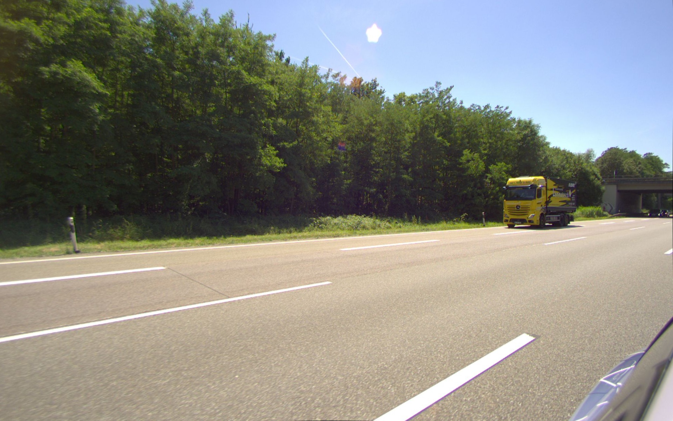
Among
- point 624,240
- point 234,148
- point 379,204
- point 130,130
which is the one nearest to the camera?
point 624,240

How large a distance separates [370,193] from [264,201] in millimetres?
12614

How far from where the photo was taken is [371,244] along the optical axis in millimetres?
13527

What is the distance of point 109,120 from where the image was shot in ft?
56.9

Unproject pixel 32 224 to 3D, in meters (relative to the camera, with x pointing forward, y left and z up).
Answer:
(14.47, 12.44, -0.73)

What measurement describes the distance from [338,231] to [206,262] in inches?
453

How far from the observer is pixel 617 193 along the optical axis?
2686 inches

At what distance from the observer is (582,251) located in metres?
11.9

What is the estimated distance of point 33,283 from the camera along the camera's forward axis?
6.59 meters

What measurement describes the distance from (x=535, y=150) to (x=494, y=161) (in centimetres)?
1017

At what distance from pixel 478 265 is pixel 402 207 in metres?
25.5

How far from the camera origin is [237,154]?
22.4 m

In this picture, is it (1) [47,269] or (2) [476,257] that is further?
(2) [476,257]

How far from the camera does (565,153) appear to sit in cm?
5401

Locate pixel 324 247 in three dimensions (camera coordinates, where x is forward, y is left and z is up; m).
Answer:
(12.62, 0.27, -1.42)

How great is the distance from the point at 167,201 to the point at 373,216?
15.4 m

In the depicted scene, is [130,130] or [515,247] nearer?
[515,247]

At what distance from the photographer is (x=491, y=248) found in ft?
41.1

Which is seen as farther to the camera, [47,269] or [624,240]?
[624,240]

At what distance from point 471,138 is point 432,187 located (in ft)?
31.8

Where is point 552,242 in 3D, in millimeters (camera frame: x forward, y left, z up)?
(14673, -9295, -1446)

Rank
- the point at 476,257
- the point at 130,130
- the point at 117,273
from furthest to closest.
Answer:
1. the point at 130,130
2. the point at 476,257
3. the point at 117,273

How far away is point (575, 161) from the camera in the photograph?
63.5m
